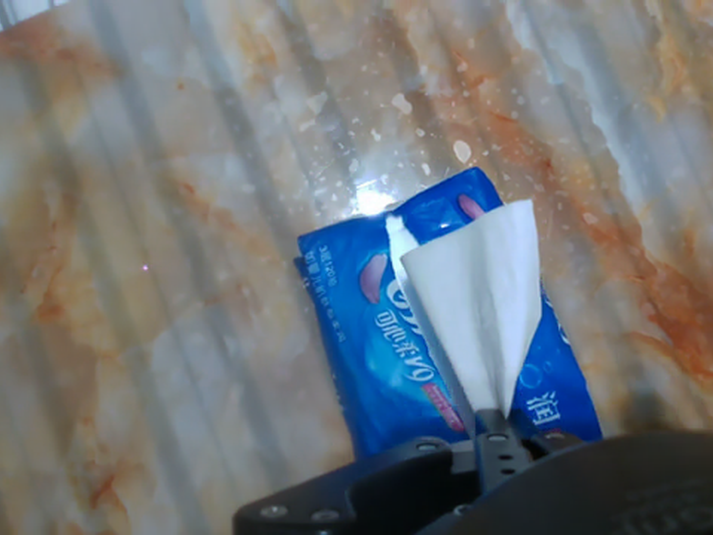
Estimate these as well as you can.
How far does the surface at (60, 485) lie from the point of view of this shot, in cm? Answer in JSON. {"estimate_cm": 33.9}
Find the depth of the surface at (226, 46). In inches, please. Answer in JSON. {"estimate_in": 13.8}
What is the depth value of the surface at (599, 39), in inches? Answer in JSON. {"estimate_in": 13.3}
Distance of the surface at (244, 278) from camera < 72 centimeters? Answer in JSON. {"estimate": true}
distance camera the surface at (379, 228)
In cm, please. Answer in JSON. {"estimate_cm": 28.4}
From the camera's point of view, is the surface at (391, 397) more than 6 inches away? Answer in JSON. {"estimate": true}
